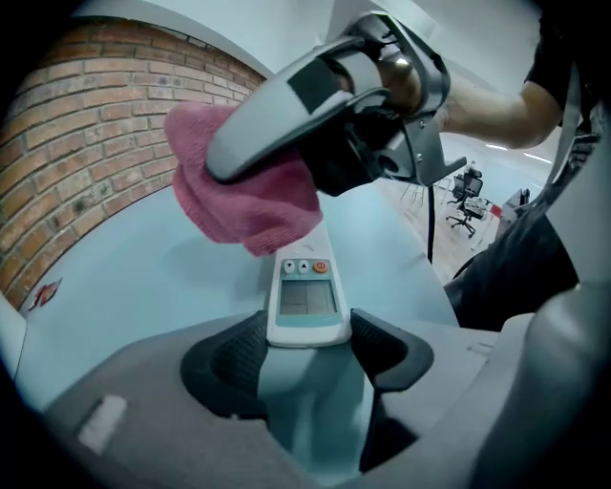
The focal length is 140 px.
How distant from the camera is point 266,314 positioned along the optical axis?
0.070m

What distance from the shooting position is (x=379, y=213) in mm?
265

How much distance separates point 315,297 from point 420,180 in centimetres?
12.0

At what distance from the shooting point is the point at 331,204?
0.934 ft

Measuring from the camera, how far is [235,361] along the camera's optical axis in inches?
1.57

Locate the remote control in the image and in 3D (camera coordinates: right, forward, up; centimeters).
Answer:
[304,301], at (-0.3, 8.0, -3.5)

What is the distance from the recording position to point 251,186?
3.37 inches

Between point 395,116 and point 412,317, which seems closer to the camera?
point 395,116

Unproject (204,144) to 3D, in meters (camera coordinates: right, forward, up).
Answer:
(-0.069, 0.073, 0.063)

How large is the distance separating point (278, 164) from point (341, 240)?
13.4 centimetres

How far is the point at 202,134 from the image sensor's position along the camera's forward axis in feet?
0.234

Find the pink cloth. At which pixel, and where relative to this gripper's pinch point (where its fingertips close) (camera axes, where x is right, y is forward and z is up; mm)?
(239, 191), offset (-53, -25, 85)

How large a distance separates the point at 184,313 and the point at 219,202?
10.0cm

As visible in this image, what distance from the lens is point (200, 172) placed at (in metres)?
0.078

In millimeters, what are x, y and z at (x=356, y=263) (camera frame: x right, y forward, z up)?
(53, 160, -26)

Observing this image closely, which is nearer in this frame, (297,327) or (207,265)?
(297,327)

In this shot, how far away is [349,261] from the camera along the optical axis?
0.163 metres

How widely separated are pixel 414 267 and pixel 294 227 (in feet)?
0.525

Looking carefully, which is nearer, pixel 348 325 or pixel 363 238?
pixel 348 325
